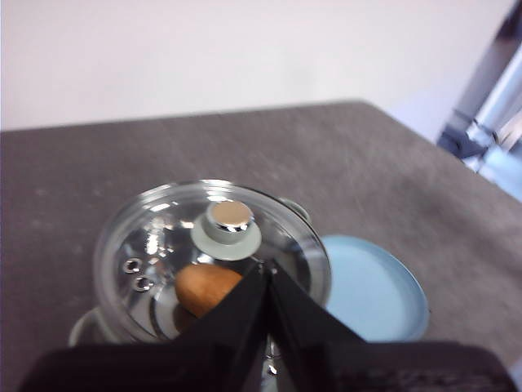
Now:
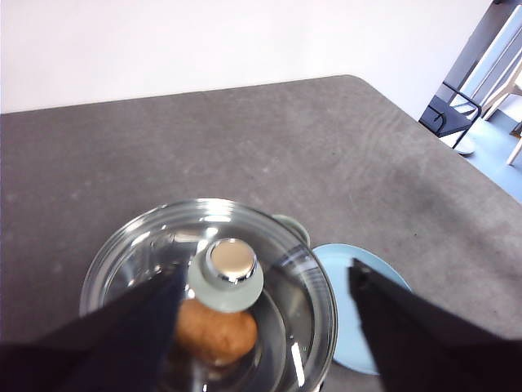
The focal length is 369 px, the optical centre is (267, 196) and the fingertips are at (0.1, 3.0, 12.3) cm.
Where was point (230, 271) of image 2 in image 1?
[228, 223]
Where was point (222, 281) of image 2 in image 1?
[221, 230]
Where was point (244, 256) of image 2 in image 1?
[241, 213]
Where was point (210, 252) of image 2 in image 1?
[211, 209]
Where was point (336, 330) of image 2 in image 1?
[329, 283]
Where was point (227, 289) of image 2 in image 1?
[225, 242]
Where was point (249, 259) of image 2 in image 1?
[246, 216]
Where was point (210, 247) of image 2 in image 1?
[211, 205]
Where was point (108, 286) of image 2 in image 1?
[122, 246]
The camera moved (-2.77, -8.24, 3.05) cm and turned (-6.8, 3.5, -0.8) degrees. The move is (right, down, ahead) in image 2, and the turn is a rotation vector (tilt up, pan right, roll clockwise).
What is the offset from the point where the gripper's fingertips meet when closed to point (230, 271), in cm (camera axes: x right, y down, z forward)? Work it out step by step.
In image 1: (228, 223)
Lens distortion: small
Without the rotation = (228, 223) rotated by (6.8, -3.5, 0.8) degrees = (205, 178)
Parallax in y = 178 - 271 = -93 px
Pixels from centre = 178 - 196 = -18 px
Depth = (focal length * move down - pixels from centre * move ahead) / parallax = (369 * (-8.24) - (-18) * 3.05) / (-93) = (-3040.56 - (-54.9)) / (-93) = -2985.66 / (-93) = 32.1 cm
Right of the camera = (x - centre x) * depth / focal length = (230 - 267) * 32.1 / 369 = -3.2 cm
Down from the camera = (y - centre y) * depth / focal length = (271 - 196) * 32.1 / 369 = 6.5 cm
From the fingertips = (right, down, depth) - fingertips = (-3.2, 6.5, 32.1) - (0.1, 3.0, 12.3) = (-3.3, 3.5, 19.8) cm
If I closed now, would that point be between the fingertips? no
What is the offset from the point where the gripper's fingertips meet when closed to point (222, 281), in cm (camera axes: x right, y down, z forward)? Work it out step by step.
In image 1: (221, 230)
Lens distortion: small
Without the rotation = (221, 230) rotated by (6.8, -3.5, 0.8) degrees = (198, 185)
Parallax in y = 185 - 281 = -96 px
Pixels from centre = 185 - 196 = -11 px
Depth = (focal length * move down - pixels from centre * move ahead) / parallax = (369 * (-8.24) - (-11) * 3.05) / (-96) = (-3040.56 - (-33.55)) / (-96) = -3007.01 / (-96) = 31.3 cm
Right of the camera = (x - centre x) * depth / focal length = (222 - 267) * 31.3 / 369 = -3.8 cm
Down from the camera = (y - centre y) * depth / focal length = (281 - 196) * 31.3 / 369 = 7.2 cm
From the fingertips = (right, down, depth) - fingertips = (-3.8, 7.2, 31.3) - (0.1, 3.0, 12.3) = (-3.9, 4.2, 19.0) cm
If I closed now, would that point be between the fingertips? no
